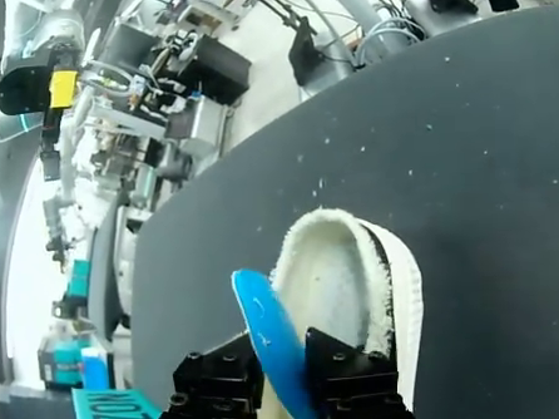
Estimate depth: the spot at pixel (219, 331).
approximately 252mm
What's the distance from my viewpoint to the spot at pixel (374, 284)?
approximately 98mm
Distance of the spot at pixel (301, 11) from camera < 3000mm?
yes
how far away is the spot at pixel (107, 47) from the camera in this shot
approximately 1446mm
